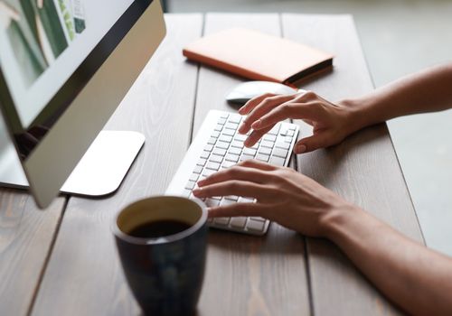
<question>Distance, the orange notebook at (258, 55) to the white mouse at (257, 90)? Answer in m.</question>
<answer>About 0.12 m</answer>
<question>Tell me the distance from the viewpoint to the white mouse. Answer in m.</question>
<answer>About 1.23 m</answer>
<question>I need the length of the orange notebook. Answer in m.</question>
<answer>About 0.22 m</answer>
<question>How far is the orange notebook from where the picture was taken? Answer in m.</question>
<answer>About 1.33 m</answer>
